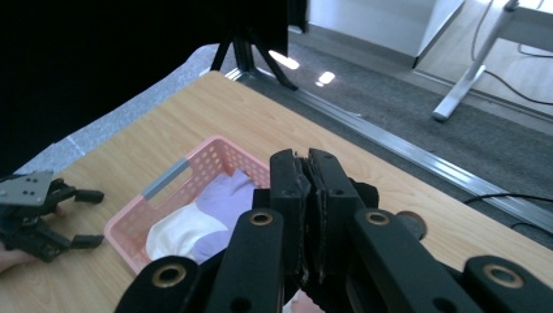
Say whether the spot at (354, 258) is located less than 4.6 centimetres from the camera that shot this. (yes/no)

No

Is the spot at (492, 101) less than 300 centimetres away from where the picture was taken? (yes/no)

Yes

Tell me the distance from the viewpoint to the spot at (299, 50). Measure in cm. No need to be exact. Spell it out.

One hundred seventy-seven centimetres

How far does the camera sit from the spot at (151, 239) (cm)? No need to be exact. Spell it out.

Forty-two centimetres

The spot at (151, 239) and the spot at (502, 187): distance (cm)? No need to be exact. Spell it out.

One hundred twenty-nine centimetres

